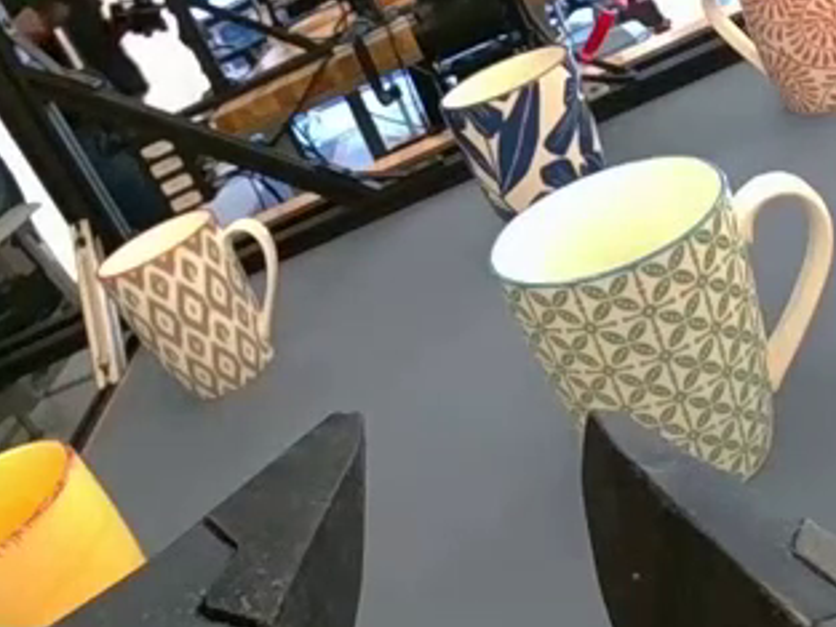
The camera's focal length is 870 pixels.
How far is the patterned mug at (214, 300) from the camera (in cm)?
57.3
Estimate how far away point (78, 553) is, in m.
0.32
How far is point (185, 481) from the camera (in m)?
0.49
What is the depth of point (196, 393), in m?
0.57
